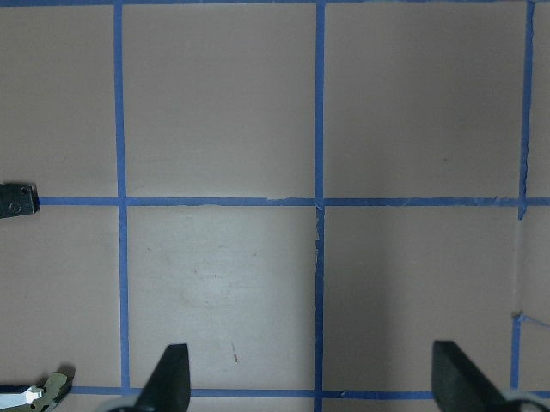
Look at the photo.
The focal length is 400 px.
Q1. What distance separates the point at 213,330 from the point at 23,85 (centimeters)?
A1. approximately 37.7 centimeters

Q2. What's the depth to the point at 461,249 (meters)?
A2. approximately 0.481 meters

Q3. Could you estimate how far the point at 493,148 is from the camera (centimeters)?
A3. approximately 47.2 centimeters

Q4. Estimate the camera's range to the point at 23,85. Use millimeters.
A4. approximately 479 millimeters

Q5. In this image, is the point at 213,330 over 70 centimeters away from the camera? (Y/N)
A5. N

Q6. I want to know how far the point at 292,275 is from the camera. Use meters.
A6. approximately 0.488 meters

